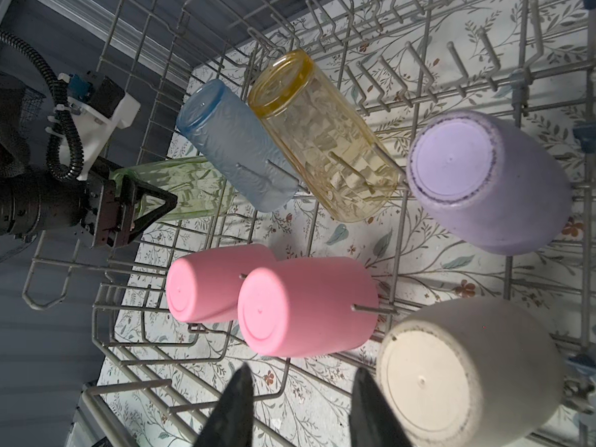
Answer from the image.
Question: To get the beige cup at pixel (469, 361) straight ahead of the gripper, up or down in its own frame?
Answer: The gripper should go down.

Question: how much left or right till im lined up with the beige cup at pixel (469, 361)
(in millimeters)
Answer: Probably 72 mm right.

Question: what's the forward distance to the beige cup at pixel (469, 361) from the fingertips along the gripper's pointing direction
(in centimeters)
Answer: That'd be 4.2 cm.

